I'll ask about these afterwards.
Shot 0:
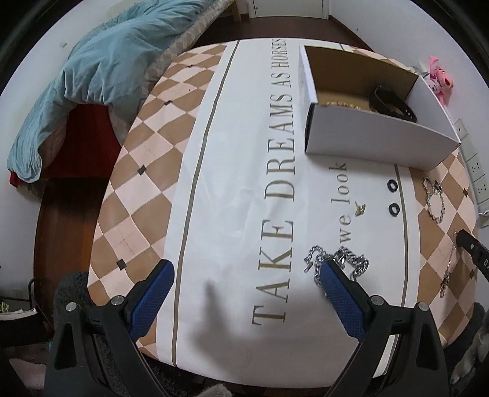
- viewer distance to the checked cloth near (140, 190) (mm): 201
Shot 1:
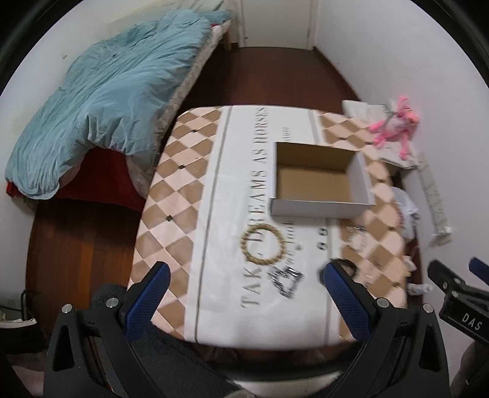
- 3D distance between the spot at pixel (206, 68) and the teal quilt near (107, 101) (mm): 1588
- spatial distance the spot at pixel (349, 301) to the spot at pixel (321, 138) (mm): 431
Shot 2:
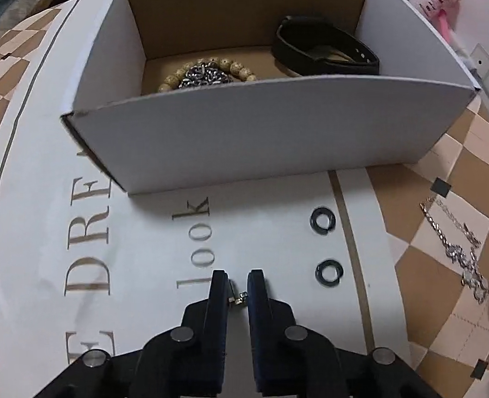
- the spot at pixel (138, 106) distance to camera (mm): 86
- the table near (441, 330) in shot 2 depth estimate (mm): 116
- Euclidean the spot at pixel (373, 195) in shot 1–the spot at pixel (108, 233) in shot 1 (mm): 1144
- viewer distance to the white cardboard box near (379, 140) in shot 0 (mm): 133
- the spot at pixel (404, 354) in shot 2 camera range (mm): 113
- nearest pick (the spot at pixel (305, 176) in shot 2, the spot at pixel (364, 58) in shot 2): spot at pixel (305, 176) in shot 2
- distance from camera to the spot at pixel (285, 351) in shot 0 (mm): 128
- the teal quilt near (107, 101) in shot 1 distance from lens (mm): 327
